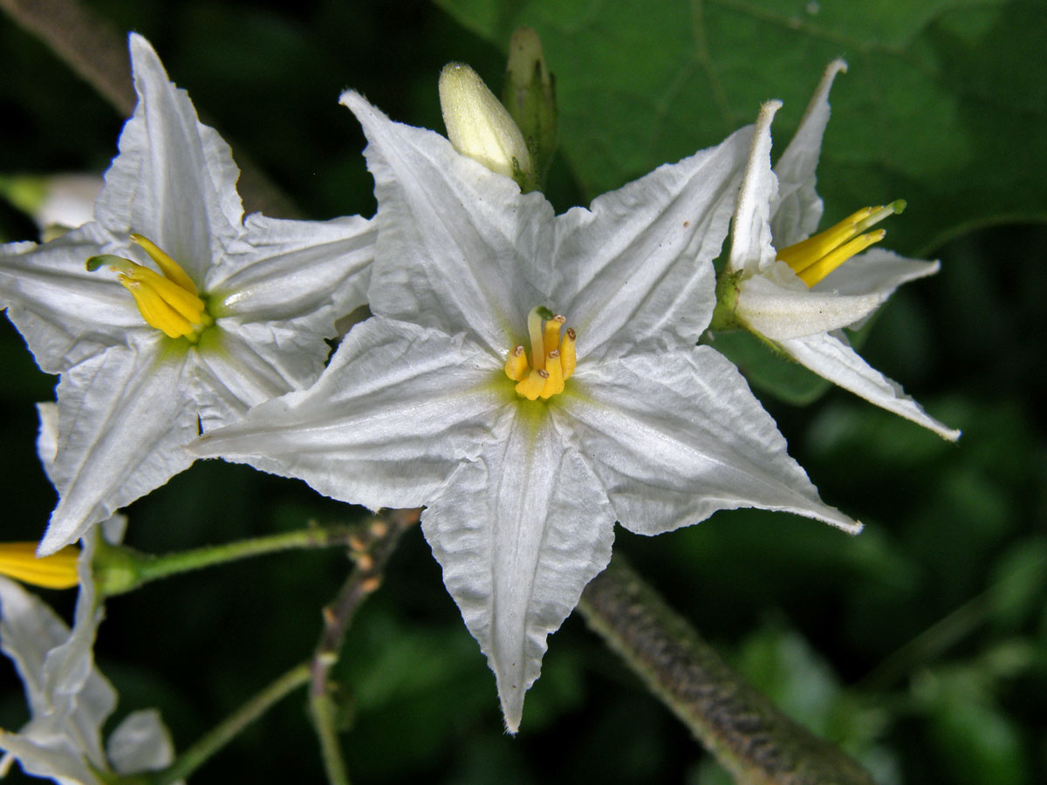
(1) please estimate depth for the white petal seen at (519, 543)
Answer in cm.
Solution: 8.3 cm
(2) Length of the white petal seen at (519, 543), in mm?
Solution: 17 mm
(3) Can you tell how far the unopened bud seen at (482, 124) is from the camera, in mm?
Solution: 85 mm
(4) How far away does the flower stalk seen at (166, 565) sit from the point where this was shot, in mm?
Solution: 97 mm
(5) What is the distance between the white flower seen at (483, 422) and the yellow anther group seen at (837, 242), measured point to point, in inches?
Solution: 0.9 in
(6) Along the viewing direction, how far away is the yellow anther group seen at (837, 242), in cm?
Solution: 8.8 cm
